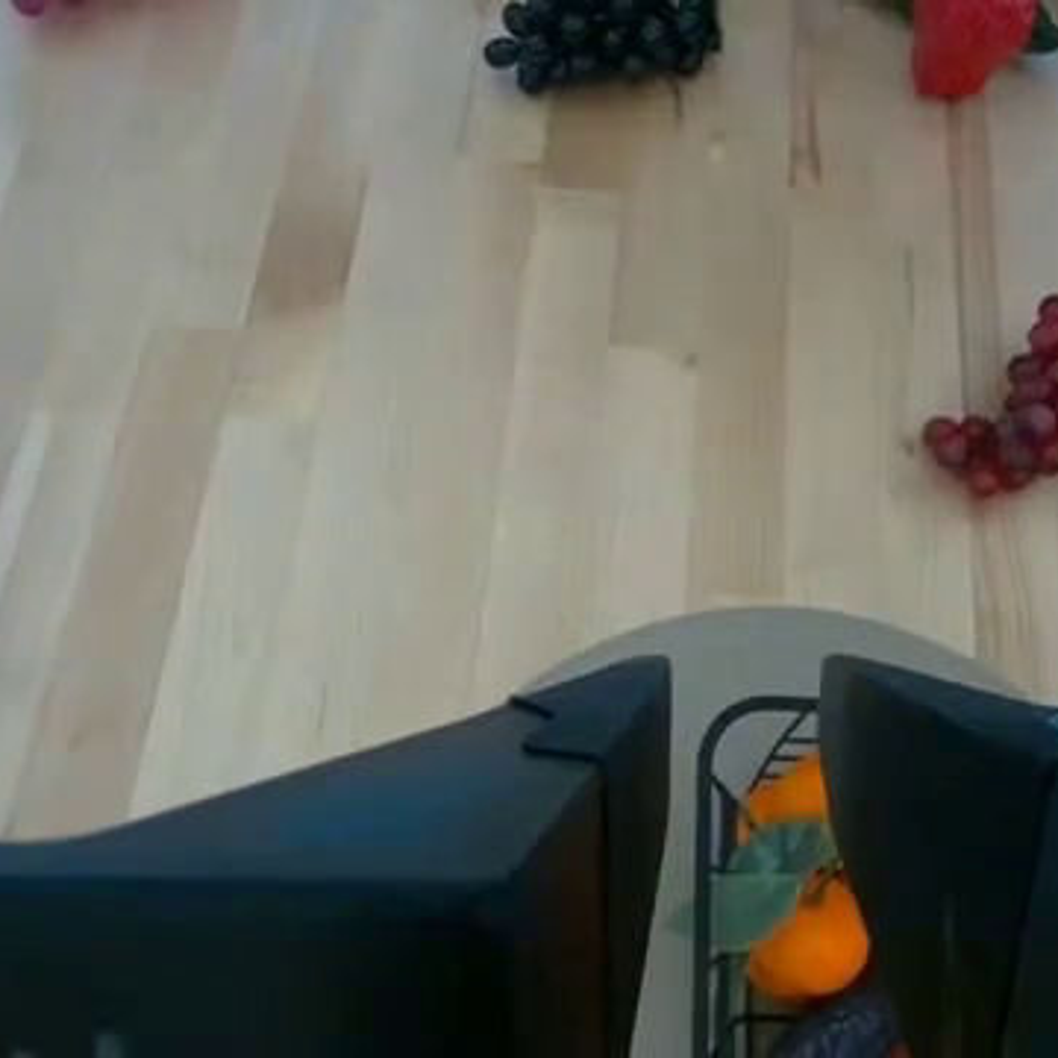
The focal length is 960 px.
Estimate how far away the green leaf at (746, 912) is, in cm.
32.4
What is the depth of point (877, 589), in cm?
47.4
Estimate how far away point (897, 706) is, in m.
0.087
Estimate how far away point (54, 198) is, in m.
0.513
